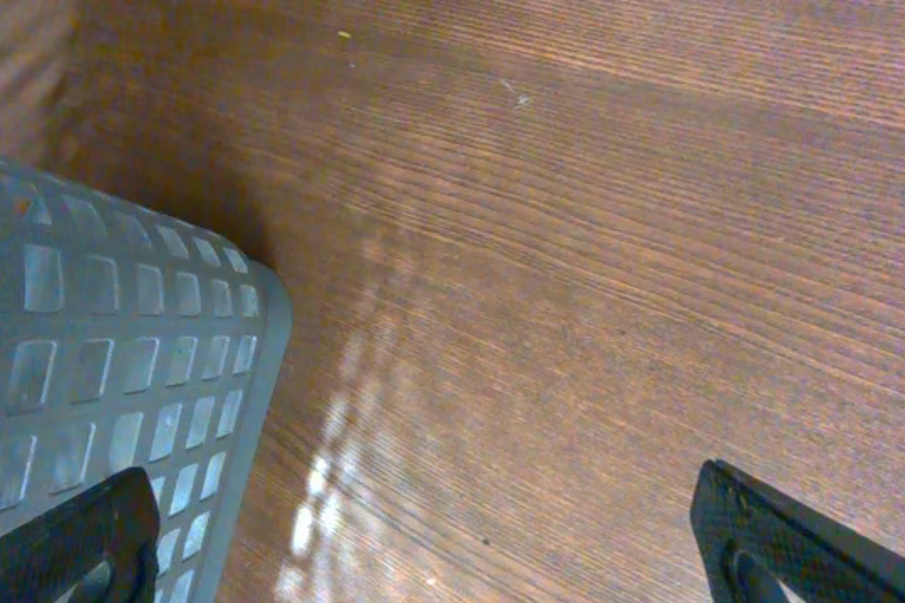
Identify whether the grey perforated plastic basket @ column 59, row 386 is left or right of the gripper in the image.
Left, judging by the image.
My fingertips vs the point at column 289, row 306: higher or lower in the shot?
The fingertips are lower in the shot.
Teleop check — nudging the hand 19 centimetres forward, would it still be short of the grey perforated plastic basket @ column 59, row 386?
no
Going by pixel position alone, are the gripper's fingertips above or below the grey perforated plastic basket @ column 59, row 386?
In the 2D image, the gripper's fingertips are below the grey perforated plastic basket @ column 59, row 386.
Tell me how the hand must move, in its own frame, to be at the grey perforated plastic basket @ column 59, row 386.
Go 13.1 centimetres left, 3.9 centimetres down and 8.8 centimetres forward.
